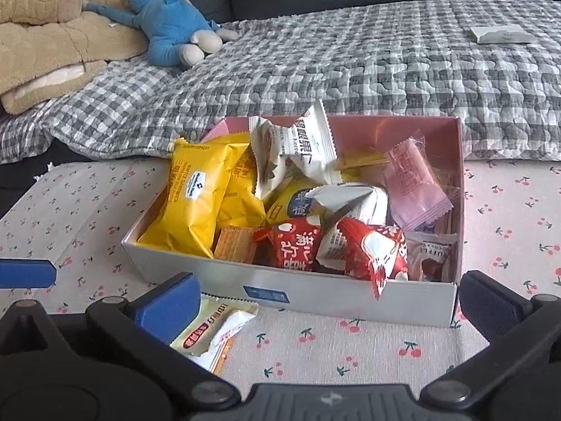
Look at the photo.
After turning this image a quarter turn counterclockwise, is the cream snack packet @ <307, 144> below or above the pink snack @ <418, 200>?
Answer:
Below
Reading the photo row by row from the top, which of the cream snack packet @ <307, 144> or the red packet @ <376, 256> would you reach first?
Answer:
The cream snack packet
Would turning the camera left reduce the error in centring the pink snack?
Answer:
No
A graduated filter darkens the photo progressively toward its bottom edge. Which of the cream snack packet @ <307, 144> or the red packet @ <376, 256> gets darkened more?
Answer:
The red packet
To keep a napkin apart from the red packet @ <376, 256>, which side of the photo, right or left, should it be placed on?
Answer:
Left
